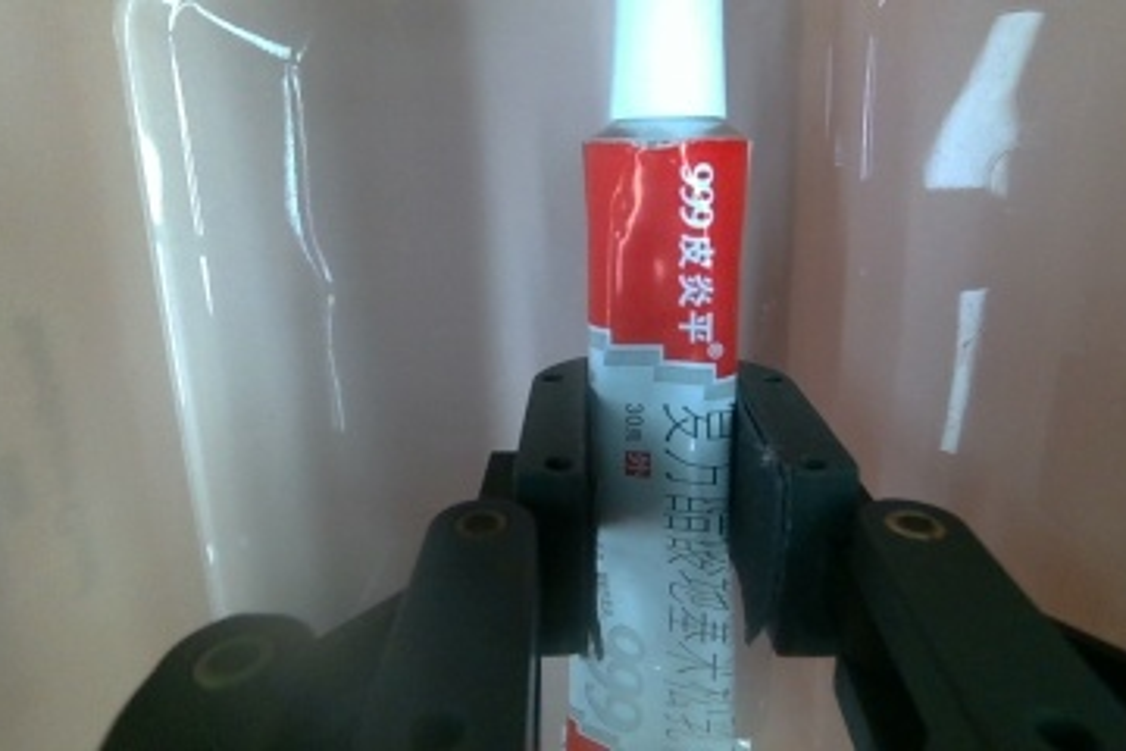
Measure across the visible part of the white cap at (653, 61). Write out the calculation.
Actual size ≈ 1.4 cm
Edge pixels: (614, 61), (724, 61)
Size in pixels = 724 - 614 = 110 px
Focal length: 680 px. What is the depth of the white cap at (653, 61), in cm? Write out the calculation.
Depth = focal length × actual size / size in pixels = 680 × 1.4 / 110 = 8.7 cm
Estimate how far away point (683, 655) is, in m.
0.094
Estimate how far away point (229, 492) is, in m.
0.166
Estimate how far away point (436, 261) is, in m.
0.153
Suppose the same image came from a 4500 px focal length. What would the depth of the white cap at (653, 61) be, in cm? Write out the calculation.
Depth = focal length × actual size / size in pixels = 4500 × 1.4 / 110 = 57.3 cm
